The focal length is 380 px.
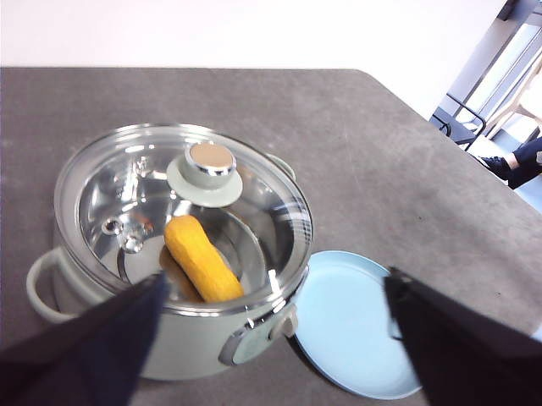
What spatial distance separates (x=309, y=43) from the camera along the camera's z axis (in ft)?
3.297

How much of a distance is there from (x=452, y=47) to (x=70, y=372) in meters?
1.600

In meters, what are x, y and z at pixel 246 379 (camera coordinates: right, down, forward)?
(-0.032, 0.187, 0.409)

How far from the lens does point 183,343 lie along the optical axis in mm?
318

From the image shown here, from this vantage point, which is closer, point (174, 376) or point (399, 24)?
point (174, 376)

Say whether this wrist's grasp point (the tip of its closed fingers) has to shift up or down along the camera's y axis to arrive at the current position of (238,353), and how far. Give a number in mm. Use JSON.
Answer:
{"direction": "down", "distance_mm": 107}

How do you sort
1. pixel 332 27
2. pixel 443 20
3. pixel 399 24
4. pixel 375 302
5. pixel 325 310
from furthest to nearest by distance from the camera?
pixel 443 20 → pixel 399 24 → pixel 332 27 → pixel 375 302 → pixel 325 310

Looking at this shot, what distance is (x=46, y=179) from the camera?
51.3cm

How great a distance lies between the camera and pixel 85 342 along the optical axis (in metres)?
0.085

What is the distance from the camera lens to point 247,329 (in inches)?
13.04

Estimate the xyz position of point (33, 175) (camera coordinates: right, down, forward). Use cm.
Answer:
(-32.4, -3.7, 51.3)

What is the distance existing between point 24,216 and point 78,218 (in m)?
0.196

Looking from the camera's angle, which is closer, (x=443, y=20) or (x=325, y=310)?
(x=325, y=310)

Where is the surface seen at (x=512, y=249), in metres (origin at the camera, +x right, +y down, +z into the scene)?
(0.449, 0.089, 0.737)

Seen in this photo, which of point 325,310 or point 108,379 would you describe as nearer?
point 108,379

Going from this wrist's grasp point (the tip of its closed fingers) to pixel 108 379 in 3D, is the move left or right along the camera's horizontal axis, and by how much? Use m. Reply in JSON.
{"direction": "left", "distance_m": 0.041}

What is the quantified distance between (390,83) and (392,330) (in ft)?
3.465

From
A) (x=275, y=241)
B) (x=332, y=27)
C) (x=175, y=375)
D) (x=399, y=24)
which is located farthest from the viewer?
(x=399, y=24)

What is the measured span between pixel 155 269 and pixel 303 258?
0.170 m

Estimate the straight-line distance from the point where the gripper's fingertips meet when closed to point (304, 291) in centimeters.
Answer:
38.3

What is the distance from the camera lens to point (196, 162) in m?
0.337

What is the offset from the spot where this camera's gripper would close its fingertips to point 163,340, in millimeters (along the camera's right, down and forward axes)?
(-92, 84, 180)

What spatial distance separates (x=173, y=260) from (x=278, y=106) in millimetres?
523

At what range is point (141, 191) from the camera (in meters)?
0.416

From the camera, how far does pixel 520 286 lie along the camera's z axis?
0.667 metres

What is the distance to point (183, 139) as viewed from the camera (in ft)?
1.429

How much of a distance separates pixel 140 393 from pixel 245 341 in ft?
0.403
